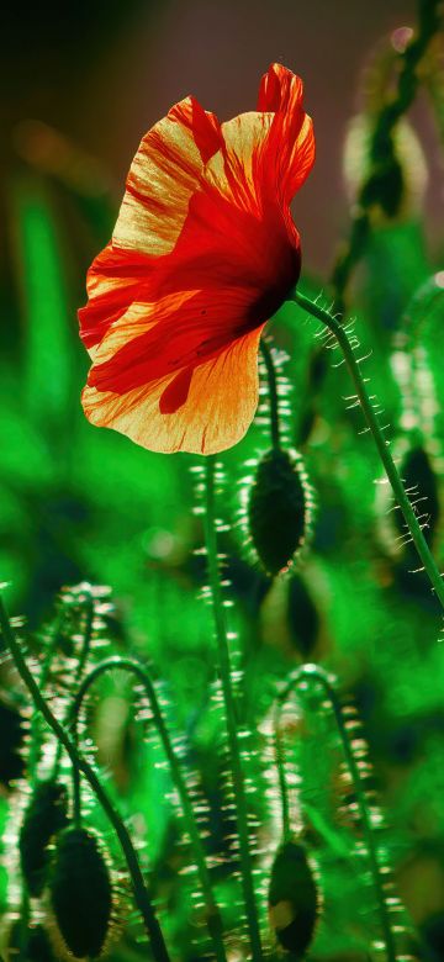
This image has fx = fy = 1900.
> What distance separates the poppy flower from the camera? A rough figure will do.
30 cm.
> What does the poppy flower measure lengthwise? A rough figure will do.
6 cm.
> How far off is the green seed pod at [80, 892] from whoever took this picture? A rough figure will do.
31 cm.
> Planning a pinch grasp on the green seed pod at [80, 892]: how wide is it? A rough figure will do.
1 cm.
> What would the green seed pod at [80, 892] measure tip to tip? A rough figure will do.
2 cm.
